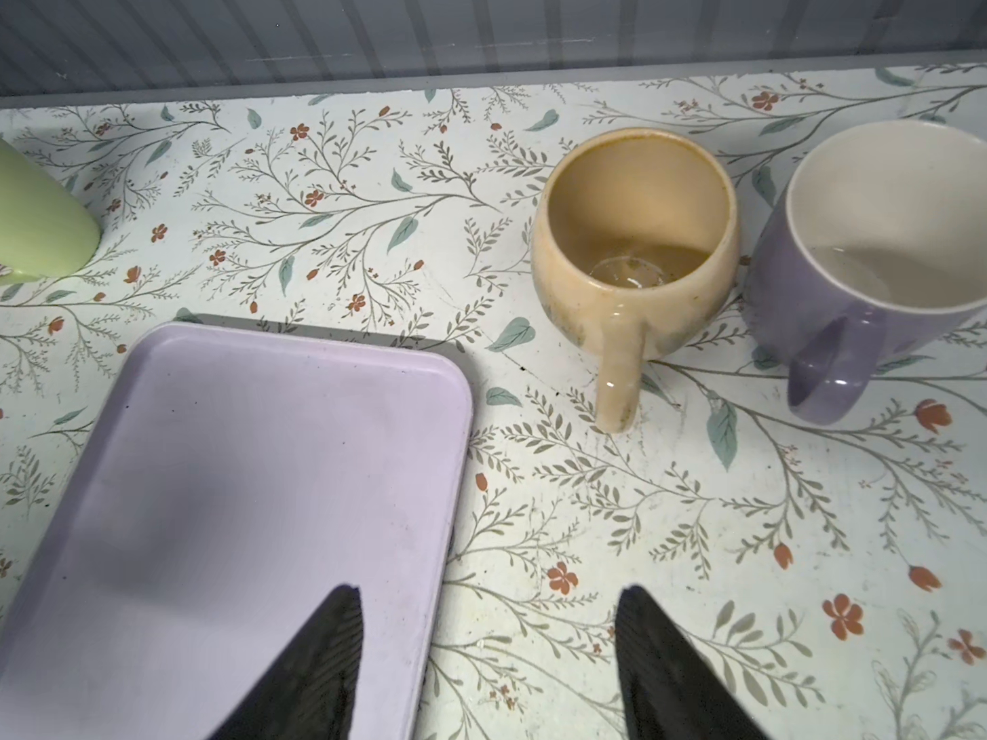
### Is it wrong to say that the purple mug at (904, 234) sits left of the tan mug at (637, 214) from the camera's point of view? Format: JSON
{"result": "yes"}

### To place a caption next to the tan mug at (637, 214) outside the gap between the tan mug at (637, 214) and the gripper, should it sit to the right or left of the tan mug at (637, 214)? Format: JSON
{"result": "right"}

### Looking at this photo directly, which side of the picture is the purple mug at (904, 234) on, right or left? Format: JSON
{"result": "right"}

